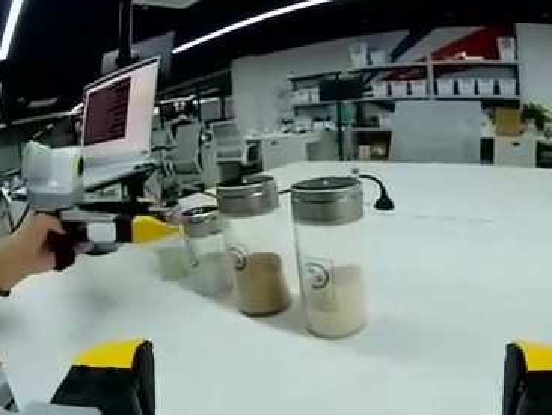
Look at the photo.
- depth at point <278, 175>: 40.8 inches
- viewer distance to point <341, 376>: 7.8 inches
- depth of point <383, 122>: 197.3 inches
